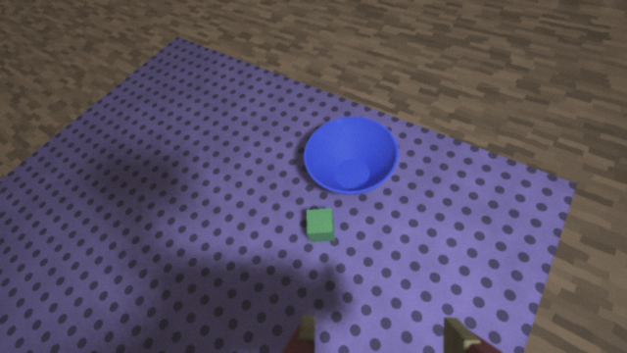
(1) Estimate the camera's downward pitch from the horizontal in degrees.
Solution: about 58°
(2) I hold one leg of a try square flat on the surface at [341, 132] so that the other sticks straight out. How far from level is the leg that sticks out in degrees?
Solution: about 30°
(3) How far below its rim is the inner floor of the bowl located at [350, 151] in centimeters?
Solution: about 5.2 centimeters
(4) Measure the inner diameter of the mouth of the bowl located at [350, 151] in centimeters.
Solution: about 11.4 centimeters
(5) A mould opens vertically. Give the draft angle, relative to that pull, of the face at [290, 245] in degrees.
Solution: about 90°
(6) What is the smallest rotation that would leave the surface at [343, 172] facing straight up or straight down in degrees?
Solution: about 0°
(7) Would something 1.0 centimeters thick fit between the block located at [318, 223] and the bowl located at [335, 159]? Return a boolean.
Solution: true
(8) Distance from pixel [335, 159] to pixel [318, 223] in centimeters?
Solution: about 10.8 centimeters
